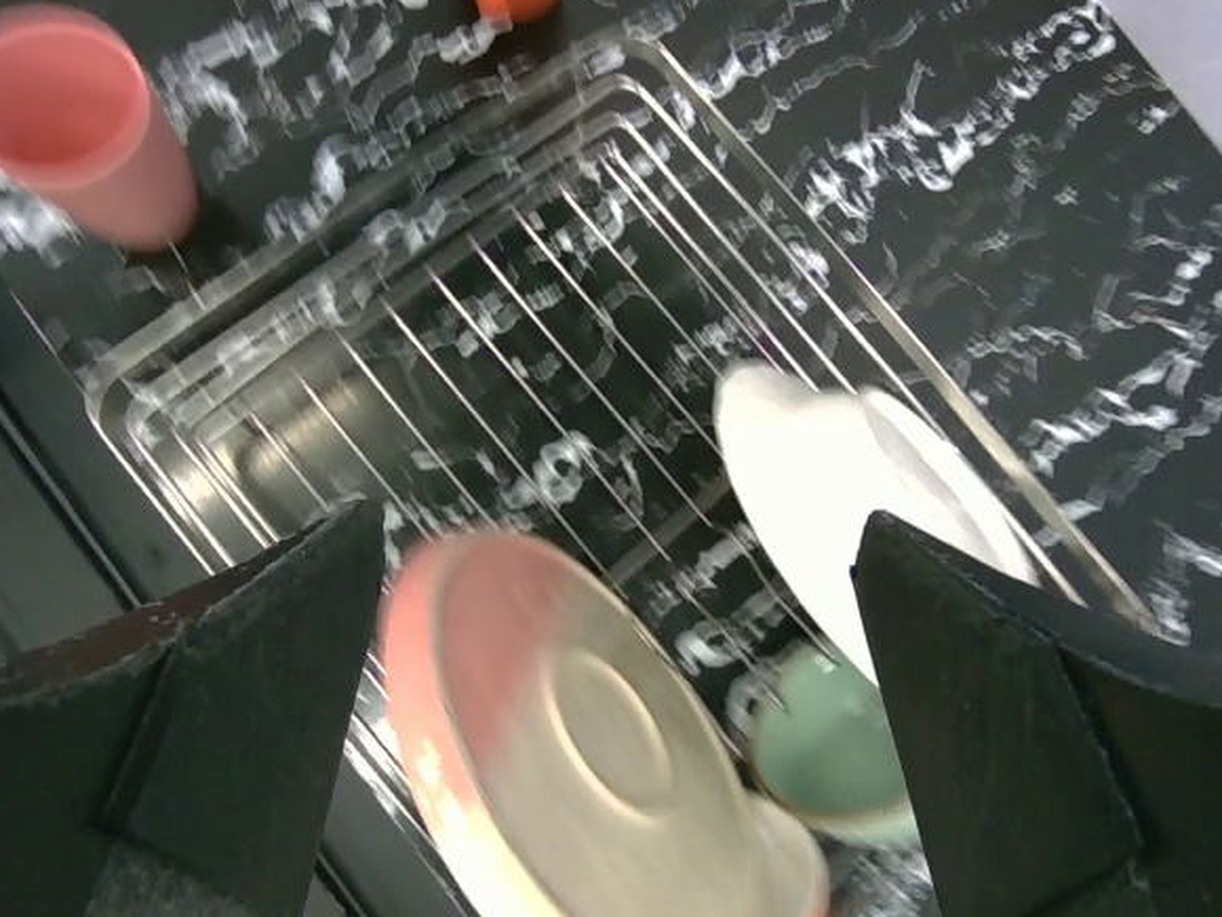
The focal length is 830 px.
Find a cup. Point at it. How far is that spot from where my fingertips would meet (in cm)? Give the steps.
Where the fingertips would meet: at (611, 527), depth ≈ 14.9 cm
Cup: at (49, 95), depth ≈ 38.6 cm
Ahead = object depth - fingertip depth = 38.6 - 14.9 = 23.7 cm
Right of the fingertips ≈ -26.9 cm
Down from the fingertips ≈ -17.3 cm
Total distance = √(ahead² + right² + down²) = √(23.7² + (-26.9)² + (-17.3)²) = 39.8 cm
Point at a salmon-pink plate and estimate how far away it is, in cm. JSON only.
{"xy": [567, 768], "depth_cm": 28.8}
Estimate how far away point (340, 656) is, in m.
0.127
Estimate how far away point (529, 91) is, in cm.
50.9
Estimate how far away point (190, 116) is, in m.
0.473
